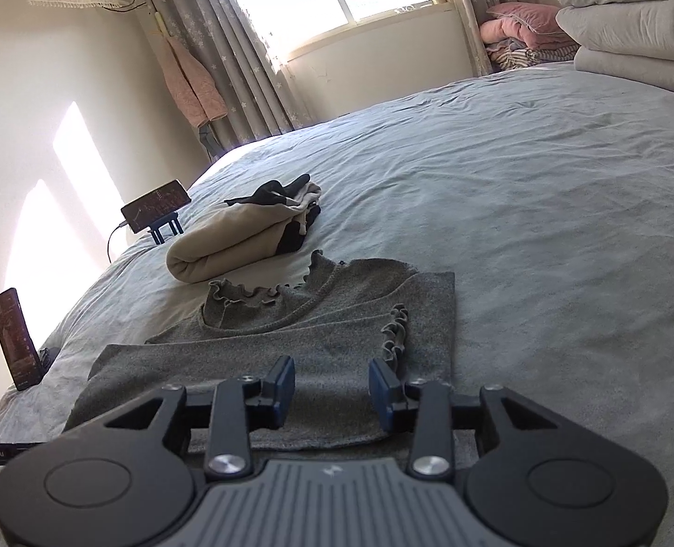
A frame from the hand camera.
<question>How much more depth does the point at (265, 160) have than the point at (344, 439) in inches? Digits only.</question>
<answer>37.2</answer>
<question>How much more depth does the point at (212, 321) have than the point at (609, 394) in inches? Digits only.</question>
<answer>7.4</answer>
<question>How much more depth does the point at (169, 215) have than the point at (259, 446) in inches? Digits only.</question>
<answer>21.9</answer>
<question>distance camera the point at (600, 389)
(Unit: inches) Digits only.</question>
<answer>4.8</answer>
